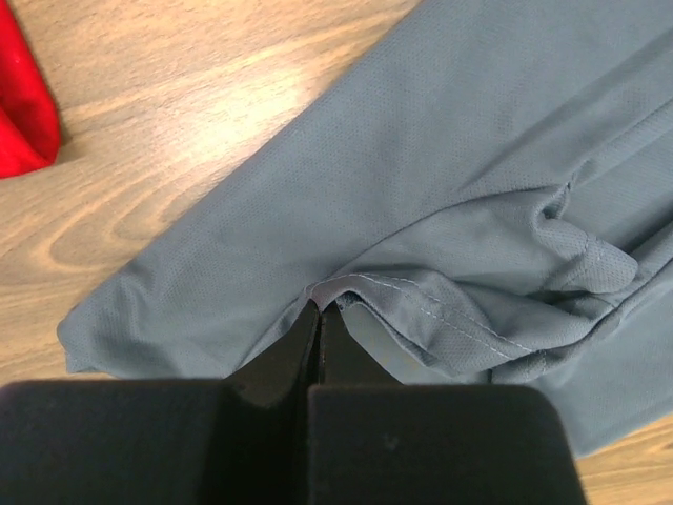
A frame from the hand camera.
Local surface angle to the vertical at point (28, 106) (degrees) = 56
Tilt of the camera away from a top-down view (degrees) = 22
